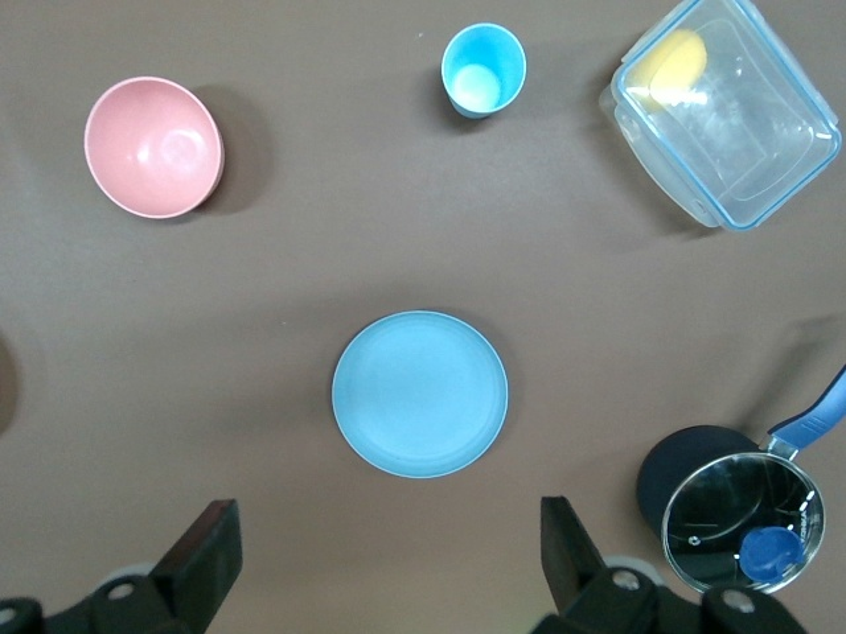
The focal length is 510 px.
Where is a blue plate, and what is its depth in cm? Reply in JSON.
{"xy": [419, 392], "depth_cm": 60.0}
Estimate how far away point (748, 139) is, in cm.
49.3
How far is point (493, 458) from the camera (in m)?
0.615
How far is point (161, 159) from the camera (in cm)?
54.5
